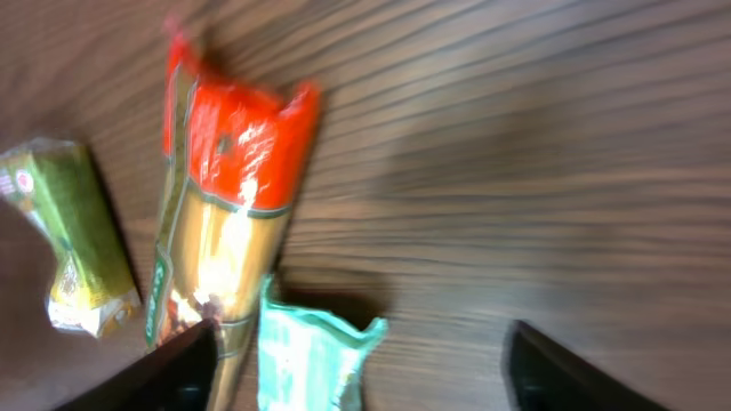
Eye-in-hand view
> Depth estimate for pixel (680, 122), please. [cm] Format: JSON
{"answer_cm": 15.1}
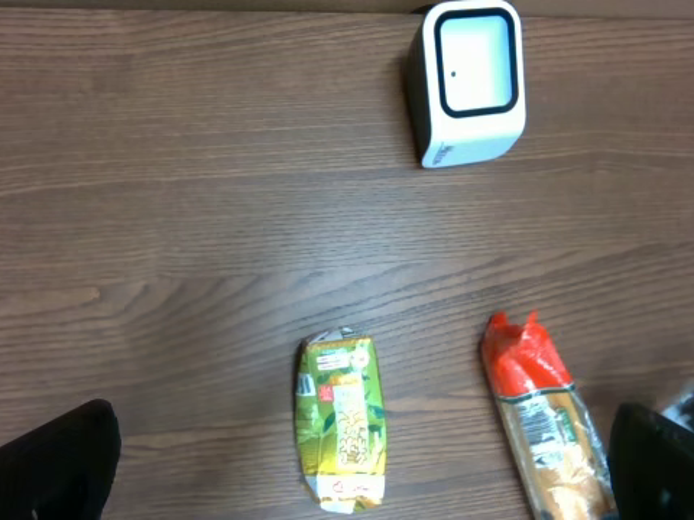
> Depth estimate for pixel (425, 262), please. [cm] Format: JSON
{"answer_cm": 43.7}
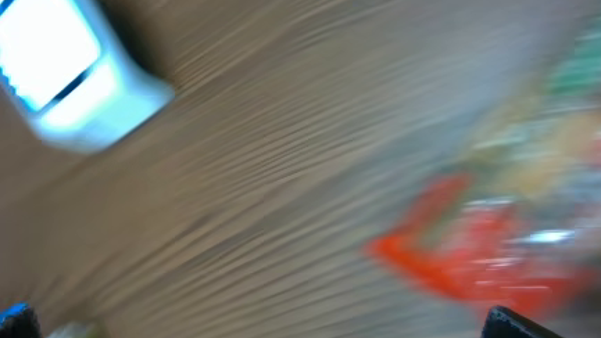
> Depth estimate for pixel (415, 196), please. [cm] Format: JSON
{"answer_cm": 28.5}
